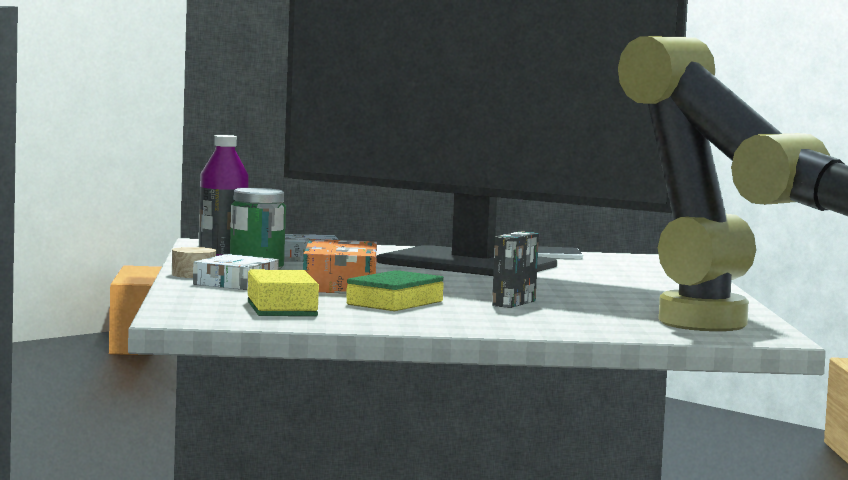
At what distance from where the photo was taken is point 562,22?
2788 mm

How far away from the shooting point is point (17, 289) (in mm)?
6159

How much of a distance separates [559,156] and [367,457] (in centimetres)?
77.1

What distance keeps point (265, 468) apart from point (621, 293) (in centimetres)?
90.2

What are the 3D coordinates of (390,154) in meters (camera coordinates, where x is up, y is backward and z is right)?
(0.121, -2.926, -0.048)

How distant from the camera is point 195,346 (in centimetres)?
227.0

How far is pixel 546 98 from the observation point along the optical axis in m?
2.81

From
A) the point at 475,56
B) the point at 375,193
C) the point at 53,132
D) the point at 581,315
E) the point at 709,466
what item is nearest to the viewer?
the point at 581,315

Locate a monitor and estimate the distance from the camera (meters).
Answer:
(474,107), 2.859 meters

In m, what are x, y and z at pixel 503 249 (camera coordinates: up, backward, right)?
(-0.012, -2.507, 0.097)

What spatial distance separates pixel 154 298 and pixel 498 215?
961mm

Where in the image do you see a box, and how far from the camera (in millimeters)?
(229, 270), 2573 millimeters

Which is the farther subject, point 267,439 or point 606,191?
point 267,439

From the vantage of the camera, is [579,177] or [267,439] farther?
[267,439]

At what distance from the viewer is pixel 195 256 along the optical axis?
2648 mm

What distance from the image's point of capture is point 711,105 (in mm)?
2393

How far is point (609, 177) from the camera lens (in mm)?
2778

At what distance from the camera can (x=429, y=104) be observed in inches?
113.80

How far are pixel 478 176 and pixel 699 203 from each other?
51.9cm
